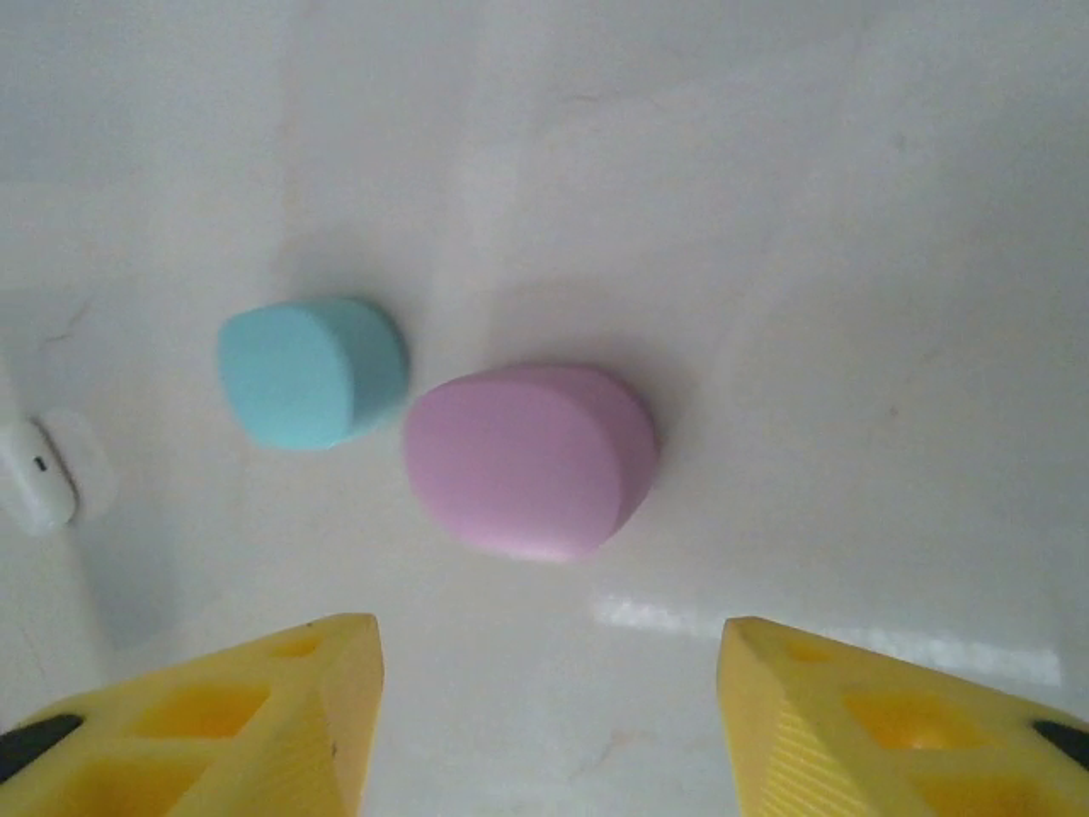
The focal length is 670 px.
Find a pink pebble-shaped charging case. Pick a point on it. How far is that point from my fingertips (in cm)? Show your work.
Where the fingertips would meet: pixel (550, 648), depth ≈ 9.4 cm
Pink pebble-shaped charging case: pixel (531, 460), depth ≈ 13.8 cm
Ahead = object depth - fingertip depth = 13.8 - 9.4 = 4.4 cm
Right of the fingertips ≈ -0.3 cm
Down from the fingertips ≈ -2.3 cm
Straight-line distance = √(ahead² + right² + down²) = √(4.4² + (-0.3)² + (-2.3)²) = 5.0 cm
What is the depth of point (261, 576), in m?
0.27
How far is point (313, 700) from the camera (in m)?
0.07
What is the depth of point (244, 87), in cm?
19.2
